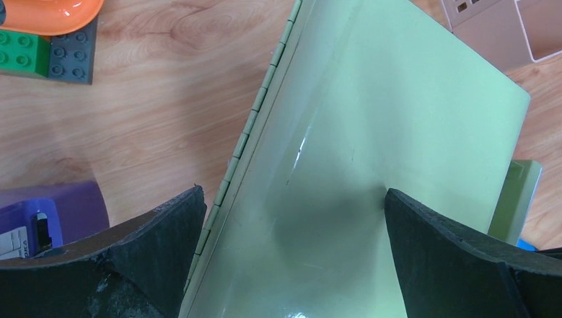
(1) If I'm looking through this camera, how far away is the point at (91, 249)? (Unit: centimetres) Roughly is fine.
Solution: 8
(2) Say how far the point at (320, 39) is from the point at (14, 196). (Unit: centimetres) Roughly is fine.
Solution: 27
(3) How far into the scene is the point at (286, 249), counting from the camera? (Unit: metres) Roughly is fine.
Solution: 0.13
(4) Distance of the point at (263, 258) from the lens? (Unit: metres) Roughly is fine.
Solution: 0.13
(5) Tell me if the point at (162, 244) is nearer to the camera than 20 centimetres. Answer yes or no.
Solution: Yes.
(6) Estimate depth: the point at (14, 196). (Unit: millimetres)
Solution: 253
